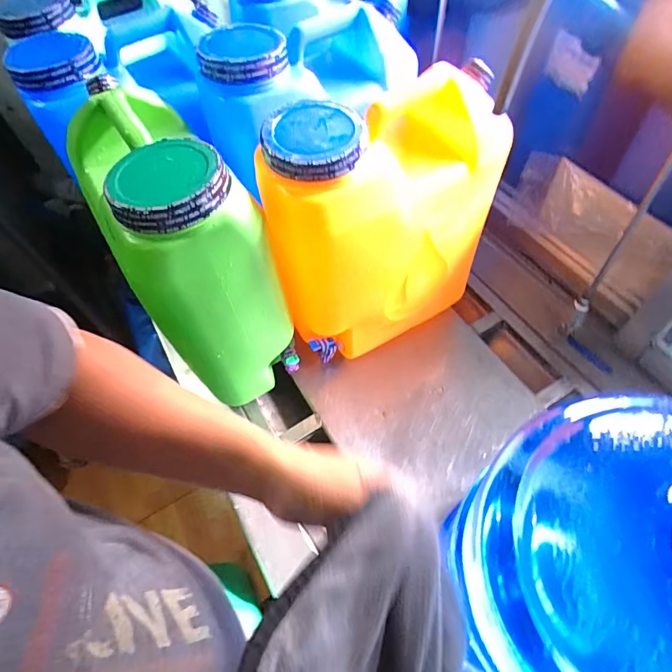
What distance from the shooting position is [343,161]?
18.18 inches

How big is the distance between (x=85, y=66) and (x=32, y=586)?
0.712 meters

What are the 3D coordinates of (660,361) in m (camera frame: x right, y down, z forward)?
(0.562, 0.044, 0.740)

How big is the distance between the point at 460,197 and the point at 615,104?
1.471 feet

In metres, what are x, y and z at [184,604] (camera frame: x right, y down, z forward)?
(-0.109, 0.193, 0.307)

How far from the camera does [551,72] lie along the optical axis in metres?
0.781

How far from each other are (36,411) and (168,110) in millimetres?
452

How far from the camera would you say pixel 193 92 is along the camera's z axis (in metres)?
0.675

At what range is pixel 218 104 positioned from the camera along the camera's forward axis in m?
0.606

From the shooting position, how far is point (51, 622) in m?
0.194

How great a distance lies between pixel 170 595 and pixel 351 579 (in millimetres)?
139

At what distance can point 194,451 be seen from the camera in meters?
0.337

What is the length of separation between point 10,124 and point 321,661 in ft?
5.500

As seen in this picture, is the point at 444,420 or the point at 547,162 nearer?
the point at 444,420

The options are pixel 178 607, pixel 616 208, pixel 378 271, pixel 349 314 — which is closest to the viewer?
pixel 178 607

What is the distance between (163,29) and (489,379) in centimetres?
81.0

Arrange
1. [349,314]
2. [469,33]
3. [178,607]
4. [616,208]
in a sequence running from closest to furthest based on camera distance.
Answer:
[178,607] → [349,314] → [616,208] → [469,33]

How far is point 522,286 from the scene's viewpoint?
96.6cm

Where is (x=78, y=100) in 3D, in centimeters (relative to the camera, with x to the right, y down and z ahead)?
(-35.9, -32.8, 59.5)

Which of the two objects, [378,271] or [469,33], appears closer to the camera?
[378,271]

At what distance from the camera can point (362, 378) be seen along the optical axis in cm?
80.2

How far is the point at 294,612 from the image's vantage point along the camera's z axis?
9.42 inches
